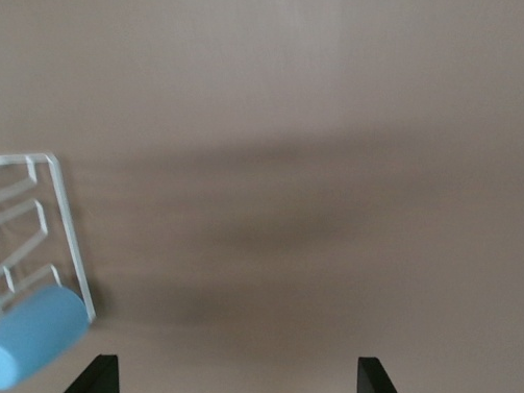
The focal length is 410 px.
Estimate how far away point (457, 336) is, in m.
0.538
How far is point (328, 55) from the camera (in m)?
0.429
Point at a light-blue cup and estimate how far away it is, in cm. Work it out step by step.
Location: (48, 321)
Endpoints: (7, 314), (48, 364)
Span in pixels = sqrt((48 - 7)^2 + (364 - 314)^2) = 65 px
Real span: about 7.0 cm
Depth = focal length * real span / span in pixels = 410 * 7.0 / 65 = 44.2 cm
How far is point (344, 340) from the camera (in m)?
0.548
